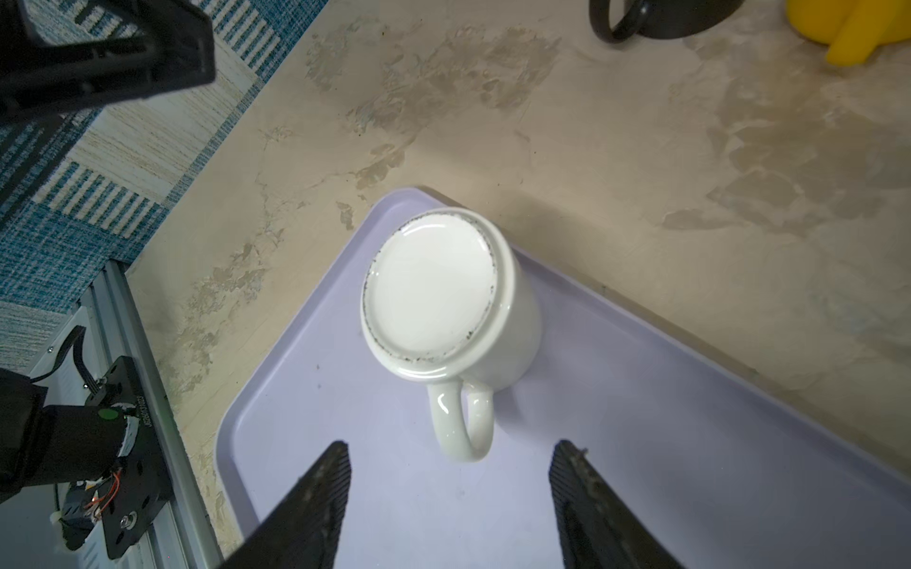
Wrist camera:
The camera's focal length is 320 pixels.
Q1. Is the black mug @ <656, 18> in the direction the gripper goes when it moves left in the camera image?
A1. No.

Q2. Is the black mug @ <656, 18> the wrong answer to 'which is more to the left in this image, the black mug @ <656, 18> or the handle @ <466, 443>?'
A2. Yes.

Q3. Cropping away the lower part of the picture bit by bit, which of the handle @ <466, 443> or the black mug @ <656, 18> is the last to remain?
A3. The black mug.

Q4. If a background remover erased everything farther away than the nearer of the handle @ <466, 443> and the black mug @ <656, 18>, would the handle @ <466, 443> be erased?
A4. No.

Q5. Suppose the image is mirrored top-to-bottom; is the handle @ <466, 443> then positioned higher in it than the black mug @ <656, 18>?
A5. Yes.

